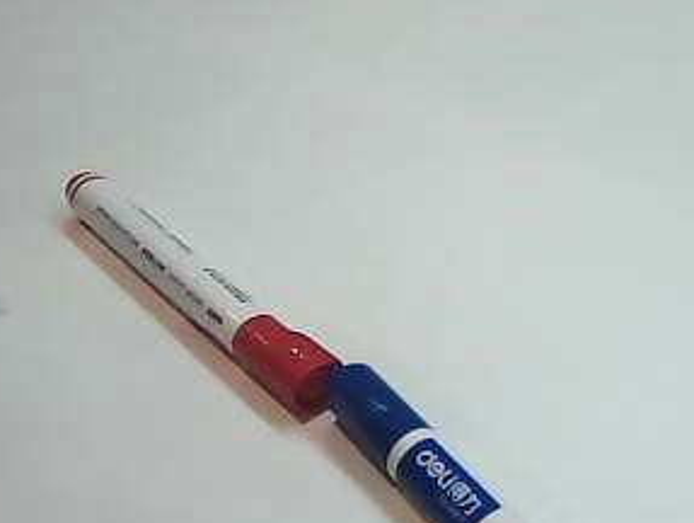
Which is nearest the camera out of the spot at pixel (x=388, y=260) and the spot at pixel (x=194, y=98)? The spot at pixel (x=388, y=260)
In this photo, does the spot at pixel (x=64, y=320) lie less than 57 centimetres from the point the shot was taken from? Yes
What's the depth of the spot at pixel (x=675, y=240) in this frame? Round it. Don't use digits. Thirty-two centimetres
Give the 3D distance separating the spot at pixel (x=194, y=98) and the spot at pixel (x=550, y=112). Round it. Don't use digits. Fourteen centimetres
